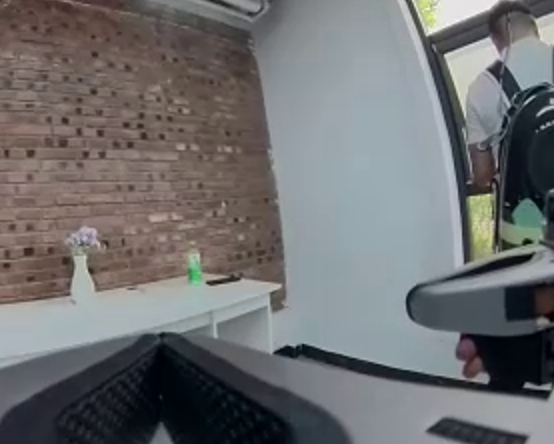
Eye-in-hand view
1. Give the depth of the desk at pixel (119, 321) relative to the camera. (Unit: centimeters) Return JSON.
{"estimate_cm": 87.7}
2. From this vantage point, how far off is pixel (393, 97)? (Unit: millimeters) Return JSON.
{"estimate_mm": 1687}
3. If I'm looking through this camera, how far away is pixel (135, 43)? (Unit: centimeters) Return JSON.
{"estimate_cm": 144.9}
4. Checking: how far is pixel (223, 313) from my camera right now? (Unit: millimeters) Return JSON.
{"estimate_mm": 1162}
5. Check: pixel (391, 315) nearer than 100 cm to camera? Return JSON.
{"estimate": false}
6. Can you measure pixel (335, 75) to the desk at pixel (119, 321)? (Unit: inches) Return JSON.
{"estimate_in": 72.3}
